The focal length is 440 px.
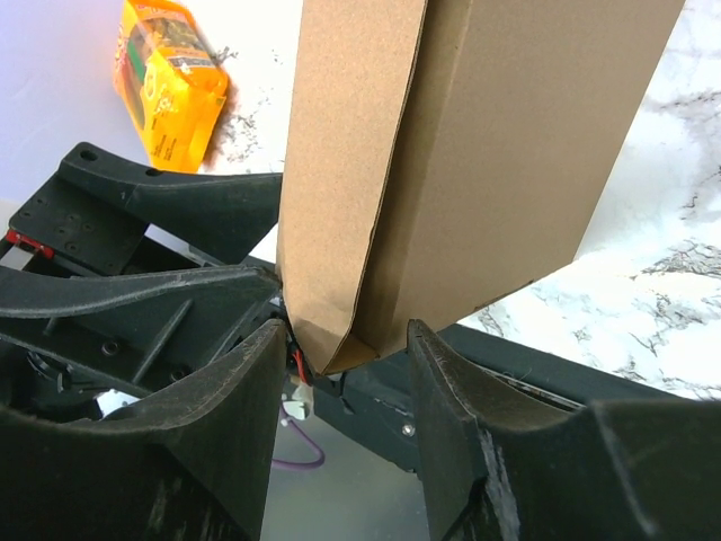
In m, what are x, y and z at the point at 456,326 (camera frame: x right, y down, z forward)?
(0.074, 0.042, 0.349)

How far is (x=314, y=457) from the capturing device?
0.520 meters

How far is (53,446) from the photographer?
0.042 m

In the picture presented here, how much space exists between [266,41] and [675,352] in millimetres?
430

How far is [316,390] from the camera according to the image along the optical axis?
49.0cm

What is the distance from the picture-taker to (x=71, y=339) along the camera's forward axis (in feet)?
0.583

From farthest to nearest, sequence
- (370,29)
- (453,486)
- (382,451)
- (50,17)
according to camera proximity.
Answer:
(50,17)
(382,451)
(370,29)
(453,486)

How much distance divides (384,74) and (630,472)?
0.104 m

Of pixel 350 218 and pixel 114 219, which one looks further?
pixel 114 219

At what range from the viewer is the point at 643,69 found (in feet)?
0.693

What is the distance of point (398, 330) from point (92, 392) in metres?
0.207

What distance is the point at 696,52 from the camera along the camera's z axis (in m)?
0.213

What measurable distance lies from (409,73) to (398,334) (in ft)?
0.269

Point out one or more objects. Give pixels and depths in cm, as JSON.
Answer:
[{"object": "cardboard", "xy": [484, 145], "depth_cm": 13.5}]

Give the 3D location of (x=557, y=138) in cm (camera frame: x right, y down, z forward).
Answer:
(7.5, -5.2, 16.9)

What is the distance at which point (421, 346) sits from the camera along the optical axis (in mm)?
118

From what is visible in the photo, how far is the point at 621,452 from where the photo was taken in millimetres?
33

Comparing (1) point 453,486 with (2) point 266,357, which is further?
(2) point 266,357
